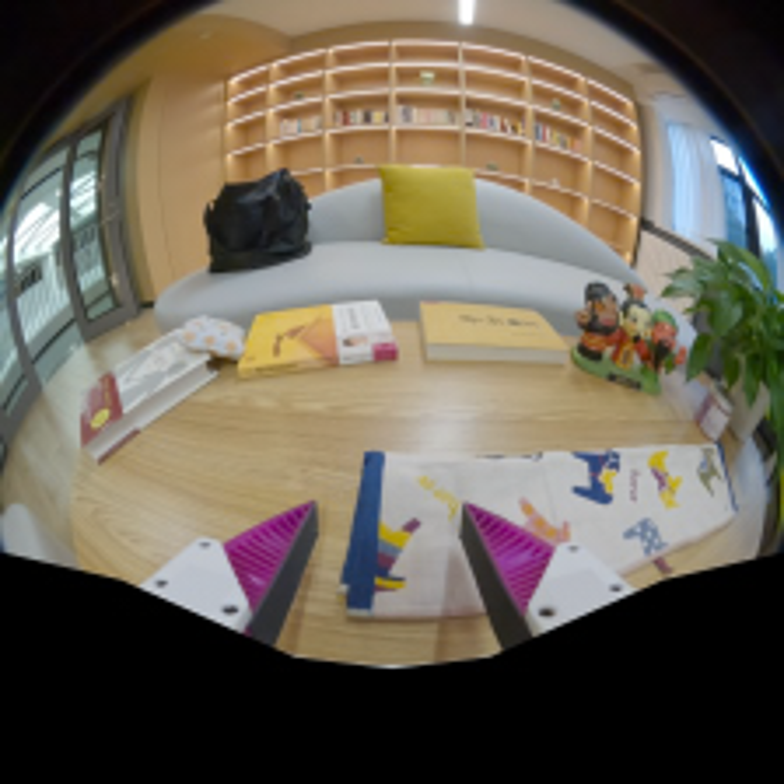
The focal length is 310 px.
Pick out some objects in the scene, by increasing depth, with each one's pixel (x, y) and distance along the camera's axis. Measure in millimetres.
1. white patterned cloth: [628, 509]; 202 mm
2. colorful figurine: [600, 316]; 334 mm
3. colorful figurine: [631, 341]; 338 mm
4. white patterned cloth: [218, 337]; 344 mm
5. yellow book: [288, 341]; 389 mm
6. yellow book: [449, 330]; 398 mm
7. black bag: [250, 225]; 770 mm
8. yellow pillow: [421, 204]; 1033 mm
9. gray sofa: [537, 257]; 1138 mm

